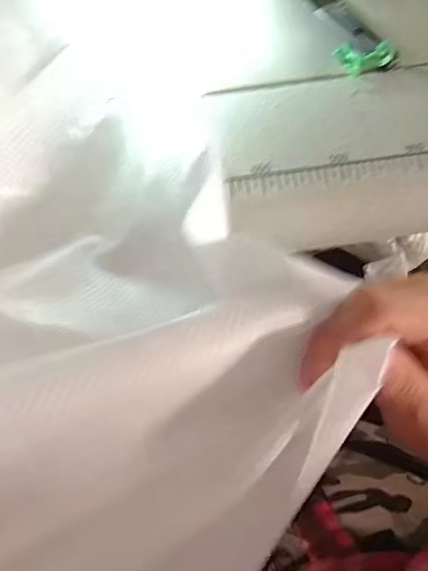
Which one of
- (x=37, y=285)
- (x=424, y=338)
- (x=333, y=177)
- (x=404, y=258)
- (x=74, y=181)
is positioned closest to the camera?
(x=424, y=338)

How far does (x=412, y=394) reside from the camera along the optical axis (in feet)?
0.606

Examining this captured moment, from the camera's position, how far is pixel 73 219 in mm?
273

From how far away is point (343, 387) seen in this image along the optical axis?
160mm

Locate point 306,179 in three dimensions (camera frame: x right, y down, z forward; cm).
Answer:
(5.9, -6.7, 31.4)

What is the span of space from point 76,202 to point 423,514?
289 millimetres

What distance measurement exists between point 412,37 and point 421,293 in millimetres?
236

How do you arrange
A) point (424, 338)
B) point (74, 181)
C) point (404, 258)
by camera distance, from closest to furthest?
point (424, 338) < point (74, 181) < point (404, 258)

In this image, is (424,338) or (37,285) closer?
(424,338)

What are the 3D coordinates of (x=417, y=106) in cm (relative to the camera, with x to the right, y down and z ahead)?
(13.5, -11.9, 32.8)

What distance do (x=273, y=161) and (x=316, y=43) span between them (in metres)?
0.097

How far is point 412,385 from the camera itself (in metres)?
0.184

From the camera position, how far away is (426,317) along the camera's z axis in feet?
0.599

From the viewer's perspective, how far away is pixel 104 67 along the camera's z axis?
0.327 metres

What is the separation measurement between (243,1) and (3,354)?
0.979 feet

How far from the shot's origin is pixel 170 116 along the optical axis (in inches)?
12.40

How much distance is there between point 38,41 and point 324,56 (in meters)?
0.189

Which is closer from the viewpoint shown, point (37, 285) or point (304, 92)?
point (37, 285)

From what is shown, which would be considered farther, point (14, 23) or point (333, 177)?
point (333, 177)

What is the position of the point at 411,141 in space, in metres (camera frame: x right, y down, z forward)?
(0.127, -0.093, 0.320)

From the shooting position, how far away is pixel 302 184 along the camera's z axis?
31.3 centimetres

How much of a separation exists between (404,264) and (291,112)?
9.78 inches

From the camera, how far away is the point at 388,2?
34.1cm
